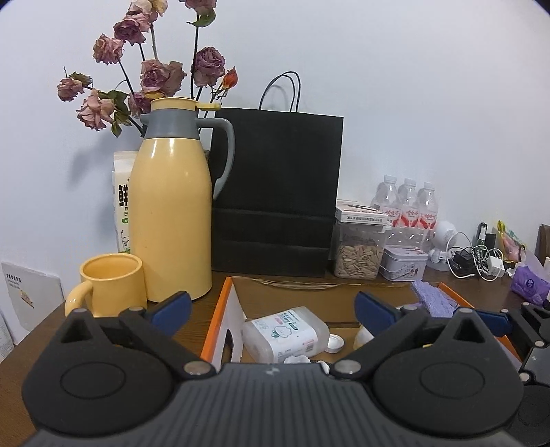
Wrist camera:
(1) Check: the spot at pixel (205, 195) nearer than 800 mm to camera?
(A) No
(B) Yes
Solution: B
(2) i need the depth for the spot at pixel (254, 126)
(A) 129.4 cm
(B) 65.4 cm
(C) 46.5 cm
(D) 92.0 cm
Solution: C
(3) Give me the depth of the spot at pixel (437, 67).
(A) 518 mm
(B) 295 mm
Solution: A
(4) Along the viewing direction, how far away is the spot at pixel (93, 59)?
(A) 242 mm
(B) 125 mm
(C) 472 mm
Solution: C
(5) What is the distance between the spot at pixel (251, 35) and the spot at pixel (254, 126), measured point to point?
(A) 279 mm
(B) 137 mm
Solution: A
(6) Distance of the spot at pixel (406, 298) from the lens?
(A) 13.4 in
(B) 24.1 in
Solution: A
